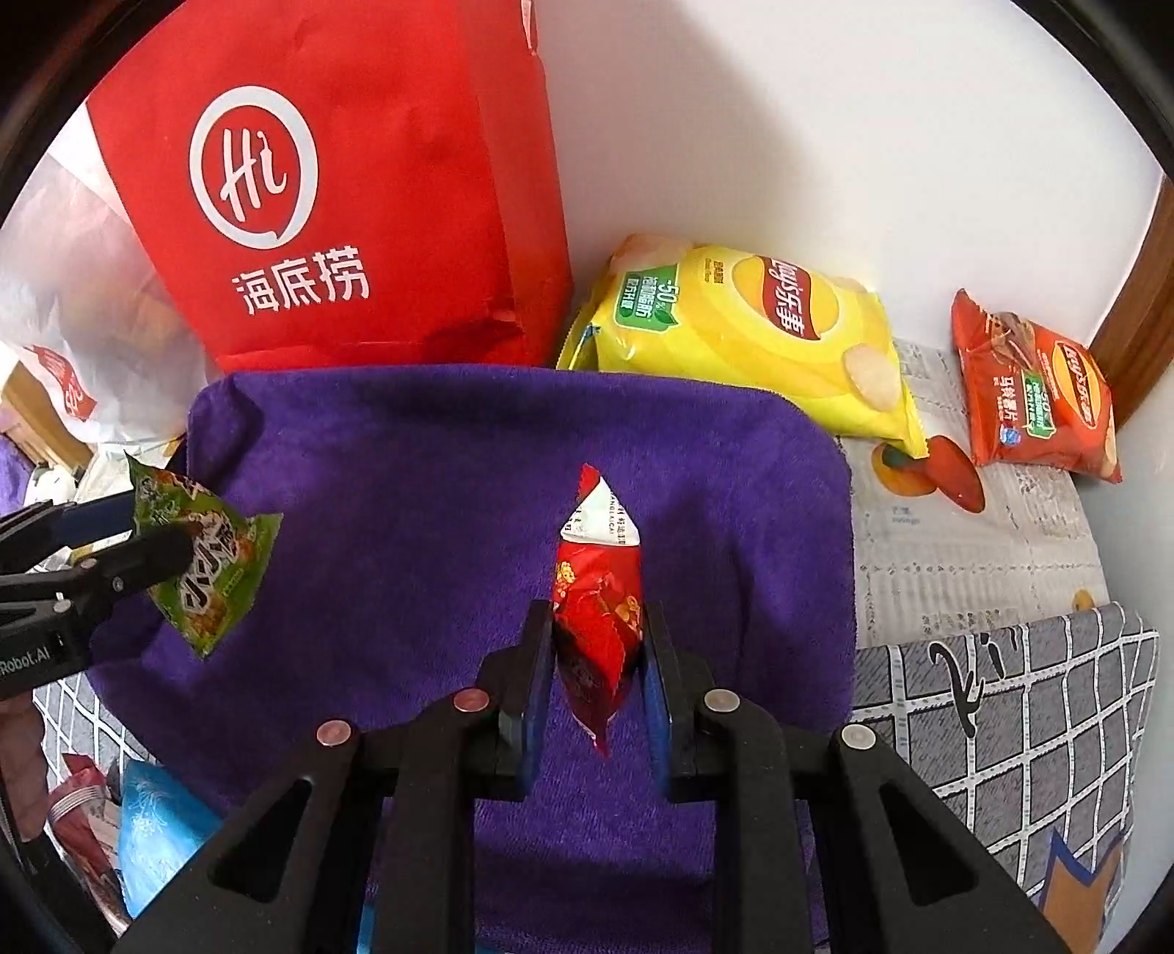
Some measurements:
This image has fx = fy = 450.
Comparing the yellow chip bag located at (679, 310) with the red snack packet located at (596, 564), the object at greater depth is the yellow chip bag.
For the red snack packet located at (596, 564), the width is 21 mm.
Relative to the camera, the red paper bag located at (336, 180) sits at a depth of 117 mm.
